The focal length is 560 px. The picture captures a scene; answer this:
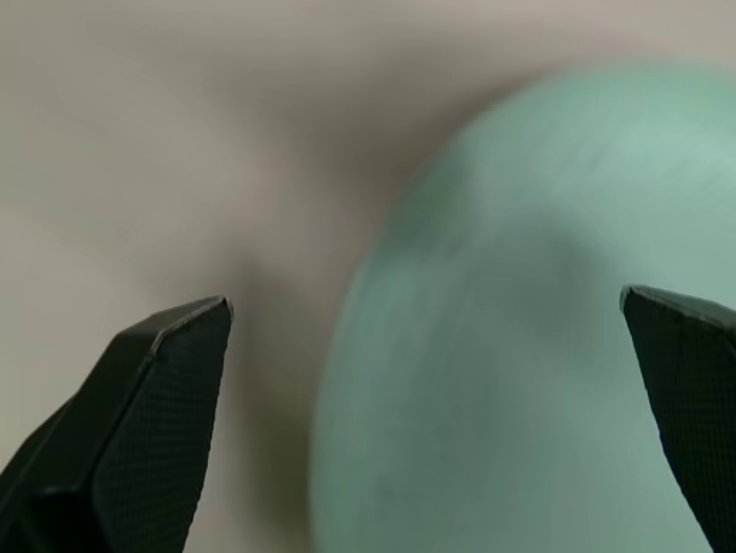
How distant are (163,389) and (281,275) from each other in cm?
6.1

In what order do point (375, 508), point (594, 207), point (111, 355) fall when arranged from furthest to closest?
point (594, 207)
point (375, 508)
point (111, 355)

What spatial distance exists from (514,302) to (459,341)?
18mm

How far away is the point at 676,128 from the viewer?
6.53 inches

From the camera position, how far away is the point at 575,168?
15.2 centimetres

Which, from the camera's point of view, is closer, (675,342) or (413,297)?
(675,342)

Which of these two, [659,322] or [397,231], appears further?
[397,231]

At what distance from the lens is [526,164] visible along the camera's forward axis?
148 mm

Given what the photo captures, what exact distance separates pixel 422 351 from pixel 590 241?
2.22 inches

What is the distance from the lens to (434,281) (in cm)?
13.5

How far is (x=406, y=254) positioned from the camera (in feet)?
0.449

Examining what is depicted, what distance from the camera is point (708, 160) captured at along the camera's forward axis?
16.5 centimetres

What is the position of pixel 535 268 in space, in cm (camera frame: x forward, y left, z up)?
(14.1, -4.3, 0.2)

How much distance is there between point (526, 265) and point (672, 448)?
6.3 centimetres

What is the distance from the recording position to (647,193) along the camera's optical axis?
0.514 ft

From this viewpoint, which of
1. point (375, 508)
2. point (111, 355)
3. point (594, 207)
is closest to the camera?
point (111, 355)

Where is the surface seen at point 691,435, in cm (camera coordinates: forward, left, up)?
(8.1, -4.8, -2.3)

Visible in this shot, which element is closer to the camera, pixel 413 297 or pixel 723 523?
pixel 723 523

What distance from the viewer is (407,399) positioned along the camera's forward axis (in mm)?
126

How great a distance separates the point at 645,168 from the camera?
0.158 metres

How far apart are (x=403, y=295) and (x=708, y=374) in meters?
0.069

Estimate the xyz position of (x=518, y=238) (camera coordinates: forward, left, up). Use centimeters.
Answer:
(14.2, -3.8, 1.0)

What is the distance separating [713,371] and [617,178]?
9.2 centimetres
